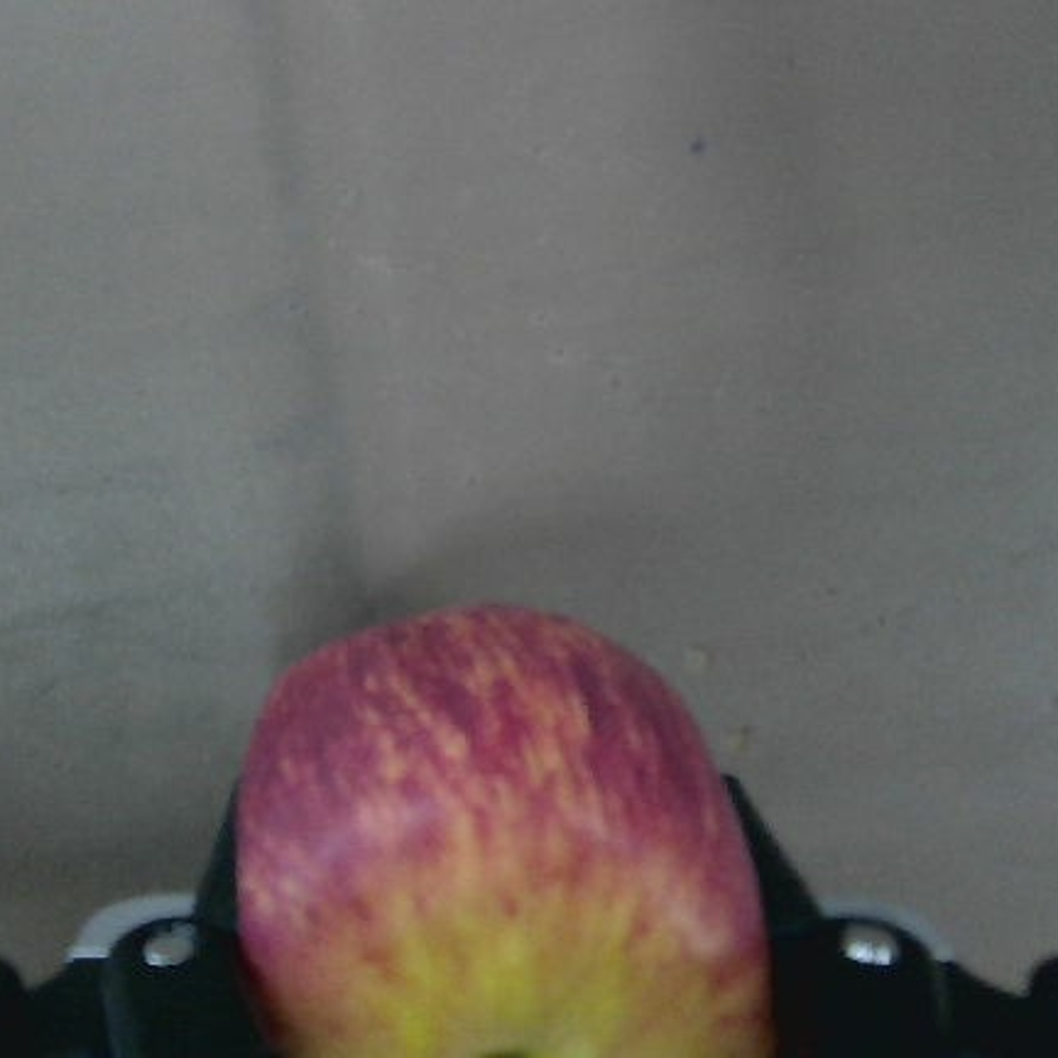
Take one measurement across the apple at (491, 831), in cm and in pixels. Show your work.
Physical span ≈ 5.3 cm
Endpoints: (238, 831), (740, 831)
Apparent span = 740 − 238 = 502 px
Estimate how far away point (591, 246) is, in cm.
17.0
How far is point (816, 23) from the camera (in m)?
0.169
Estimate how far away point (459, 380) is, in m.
0.171
